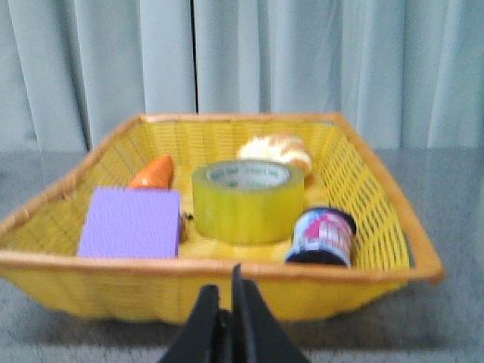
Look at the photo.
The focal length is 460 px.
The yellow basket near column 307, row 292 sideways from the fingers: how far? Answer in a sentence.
The sideways correction needed to align the end effector with the yellow basket is 4.8 cm right.
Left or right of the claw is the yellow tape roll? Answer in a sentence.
The lateral correction needed for the yellow tape roll is to the right.
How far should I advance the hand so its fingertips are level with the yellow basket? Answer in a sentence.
The gripper's remaining advance to be level with the yellow basket is 13.9 cm.
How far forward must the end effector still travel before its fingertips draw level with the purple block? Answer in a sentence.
Depth-wise, along the approach, the purple block lies in front of the fingers by 17.7 cm.
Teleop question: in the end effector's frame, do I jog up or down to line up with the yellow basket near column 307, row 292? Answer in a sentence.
For pointing at the yellow basket near column 307, row 292, the required vertical shift in the gripper frame is down.
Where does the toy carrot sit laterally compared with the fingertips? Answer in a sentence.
Taken left-right from the claw, the toy carrot is located 7.7 cm left.
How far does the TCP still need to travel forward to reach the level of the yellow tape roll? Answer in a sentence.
The forward distance from the fingertips along the tool axis to the yellow tape roll is 27.7 cm.
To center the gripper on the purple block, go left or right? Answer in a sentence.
From the hand's current position, the purple block is to the left.
